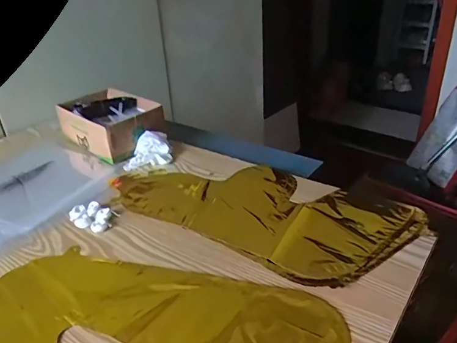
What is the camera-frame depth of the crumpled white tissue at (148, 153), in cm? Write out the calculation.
Edges: (129, 160), (173, 159)
Physical span across the view ≈ 7.6 cm
Span in pixels = √((173 - 129)² + (160 - 159)²) = 44 px
Focal length ≈ 400 px
Distance from the camera = focal length × physical span / span in pixels = 400 × 7.6 / 44 = 69.1 cm
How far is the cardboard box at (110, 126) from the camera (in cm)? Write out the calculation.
Edges: (60, 126), (164, 126)
Physical span across the view ≈ 19.9 cm
Span in pixels = 164 - 60 = 104 px
Distance from the camera = focal length × physical span / span in pixels = 400 × 19.9 / 104 = 76.5 cm
